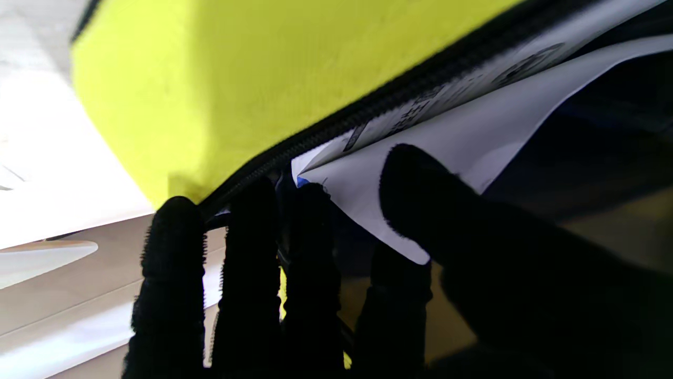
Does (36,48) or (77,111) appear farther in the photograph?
(77,111)

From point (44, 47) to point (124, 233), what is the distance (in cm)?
44.9

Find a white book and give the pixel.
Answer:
[473, 120]

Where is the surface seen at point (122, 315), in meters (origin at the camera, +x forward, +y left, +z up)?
(0.422, 0.299, -0.187)

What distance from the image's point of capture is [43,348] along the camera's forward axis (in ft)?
1.260

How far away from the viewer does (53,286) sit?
1.352 feet

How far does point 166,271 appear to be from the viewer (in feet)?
0.278

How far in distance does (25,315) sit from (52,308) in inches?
1.30

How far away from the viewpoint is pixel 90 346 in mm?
400

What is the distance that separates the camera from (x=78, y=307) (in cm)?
41.1

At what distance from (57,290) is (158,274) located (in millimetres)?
487

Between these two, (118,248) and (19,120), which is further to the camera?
(118,248)

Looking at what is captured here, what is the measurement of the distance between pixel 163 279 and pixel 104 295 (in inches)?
18.10

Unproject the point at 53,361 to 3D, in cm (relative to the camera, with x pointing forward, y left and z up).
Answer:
(38.2, 36.7, -23.5)

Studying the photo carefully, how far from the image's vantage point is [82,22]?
9.1cm

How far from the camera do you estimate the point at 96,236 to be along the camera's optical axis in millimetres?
449

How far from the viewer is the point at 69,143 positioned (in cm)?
15.7
